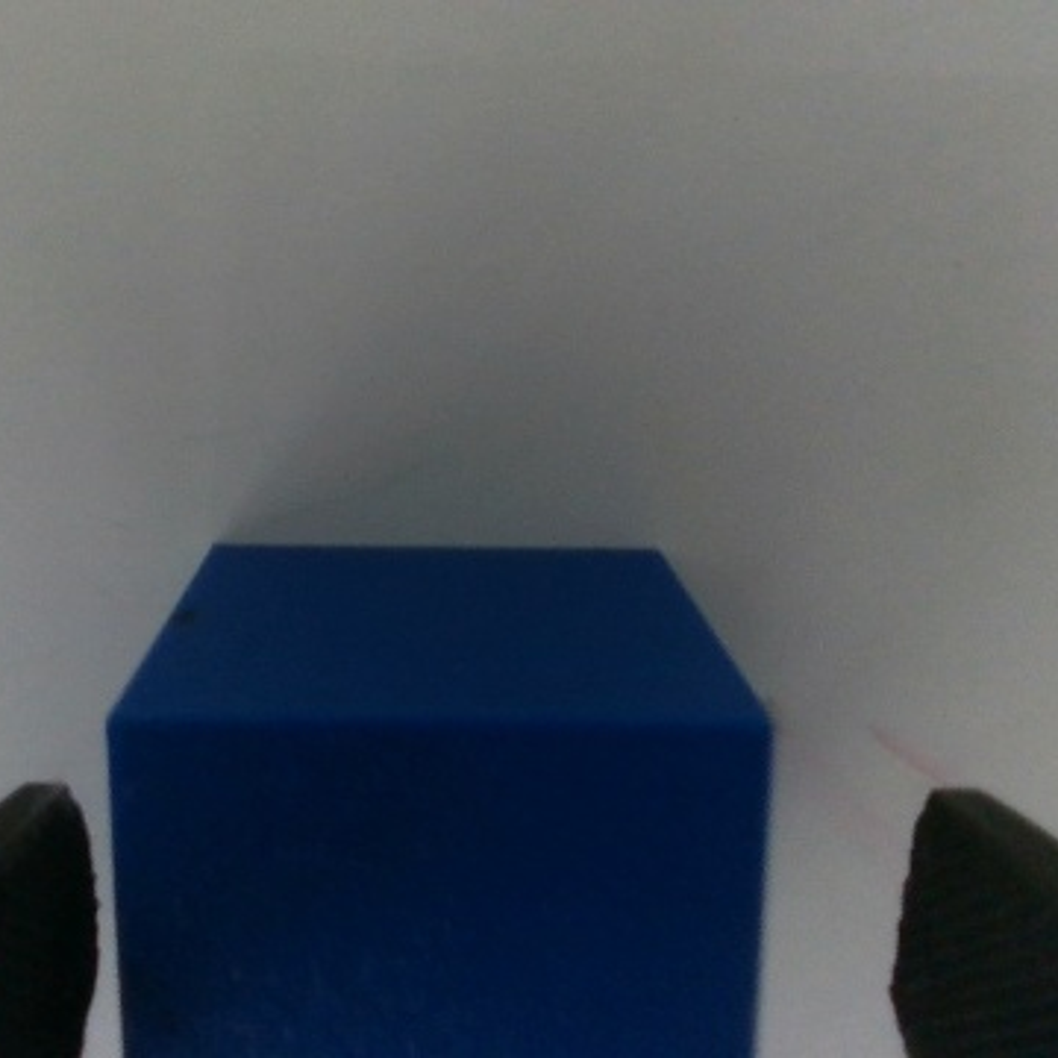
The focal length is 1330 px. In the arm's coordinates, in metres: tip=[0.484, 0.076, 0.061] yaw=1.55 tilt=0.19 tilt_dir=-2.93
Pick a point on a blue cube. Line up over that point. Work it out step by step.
Blue cube: pixel (436, 792)
Where the gripper would land: (503, 880)
Error right in the picture ≈ -0.006 m
Error up in the picture ≈ 0.012 m
Picture right, in the arm's axes = (cos(yaw), sin(yaw)) = (cos(1.55), sin(1.55)) = (0.021, 1.000)
Picture up, in the arm's axes = (-sin(yaw), cos(yaw)) = (-1.000, 0.021)
Move = error right × picture right + error up × picture up = -0.006 × (0.021, 1.000) + 0.012 × (-1.000, 0.021) = (-0.012, -0.006) m
Goal = tip + move = (0.484, 0.076) + (-0.012, -0.006) = (0.472, 0.070) m
Length of the move = √((-0.012)² + (-0.006)²) = 0.013 m
Already lined up (within 0.02 m)? 0.013 < 0.02, so yes
